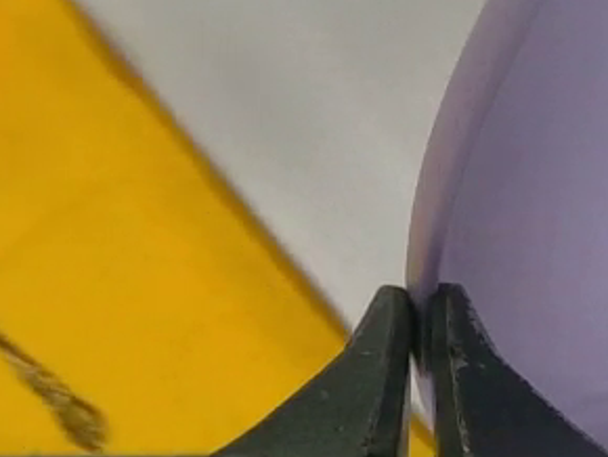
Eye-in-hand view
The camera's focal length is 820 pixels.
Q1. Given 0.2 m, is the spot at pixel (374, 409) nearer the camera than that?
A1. Yes

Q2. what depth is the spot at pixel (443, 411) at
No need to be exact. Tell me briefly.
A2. Roughly 0.09 m from the viewpoint.

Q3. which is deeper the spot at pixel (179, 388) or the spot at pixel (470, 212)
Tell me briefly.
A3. The spot at pixel (179, 388), by depth.

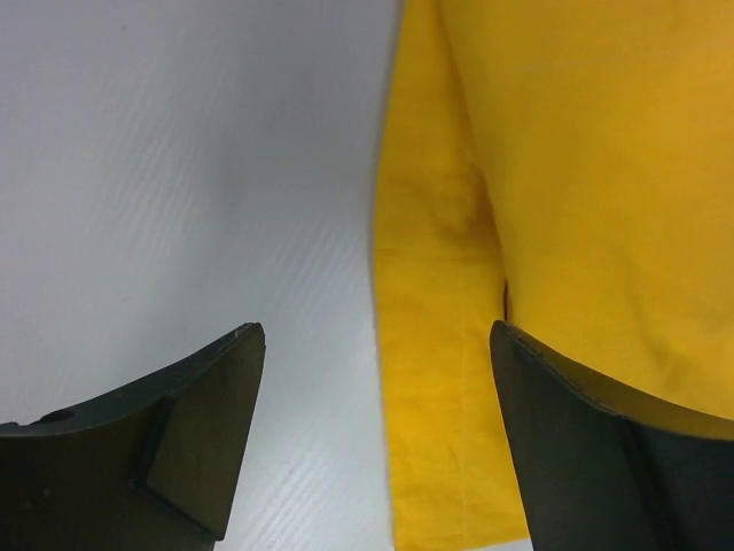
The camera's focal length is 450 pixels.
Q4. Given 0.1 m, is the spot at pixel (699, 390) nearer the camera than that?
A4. No

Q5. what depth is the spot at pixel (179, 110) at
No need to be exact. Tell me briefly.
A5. Roughly 0.17 m from the viewpoint.

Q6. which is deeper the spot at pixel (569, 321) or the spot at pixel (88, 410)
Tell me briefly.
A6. The spot at pixel (569, 321), by depth.

